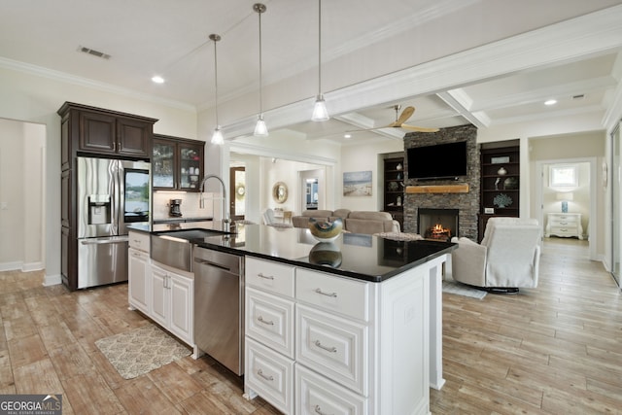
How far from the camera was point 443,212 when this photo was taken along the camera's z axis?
7.37 metres

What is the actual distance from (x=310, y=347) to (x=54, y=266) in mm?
4720

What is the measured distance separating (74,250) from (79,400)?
2.89m

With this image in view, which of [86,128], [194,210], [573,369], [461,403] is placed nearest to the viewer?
[461,403]

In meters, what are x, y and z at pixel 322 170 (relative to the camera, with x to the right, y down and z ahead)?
(0.35, -1.15, 9.36)

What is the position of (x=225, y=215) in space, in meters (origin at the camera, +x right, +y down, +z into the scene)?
(-1.55, 0.14, 5.48)

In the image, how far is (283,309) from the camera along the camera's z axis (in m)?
1.62

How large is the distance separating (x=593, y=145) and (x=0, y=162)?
1097 centimetres

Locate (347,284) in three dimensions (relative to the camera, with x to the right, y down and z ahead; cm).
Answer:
(16, 34, 133)

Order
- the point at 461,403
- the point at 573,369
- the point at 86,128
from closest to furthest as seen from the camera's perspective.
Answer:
the point at 461,403
the point at 573,369
the point at 86,128

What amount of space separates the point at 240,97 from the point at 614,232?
20.9 ft

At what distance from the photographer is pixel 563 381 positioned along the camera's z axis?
6.81ft

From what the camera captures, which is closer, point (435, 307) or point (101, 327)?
point (435, 307)

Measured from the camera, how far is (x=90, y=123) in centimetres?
415

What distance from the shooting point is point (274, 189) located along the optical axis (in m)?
10.6

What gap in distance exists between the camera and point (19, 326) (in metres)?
2.94

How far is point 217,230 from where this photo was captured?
114 inches

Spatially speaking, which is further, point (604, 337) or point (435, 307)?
point (604, 337)

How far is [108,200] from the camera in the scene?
430cm

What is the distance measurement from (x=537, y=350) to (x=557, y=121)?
5437mm

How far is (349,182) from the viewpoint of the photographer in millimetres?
9242

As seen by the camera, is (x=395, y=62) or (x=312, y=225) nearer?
(x=312, y=225)

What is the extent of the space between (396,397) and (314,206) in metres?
8.50
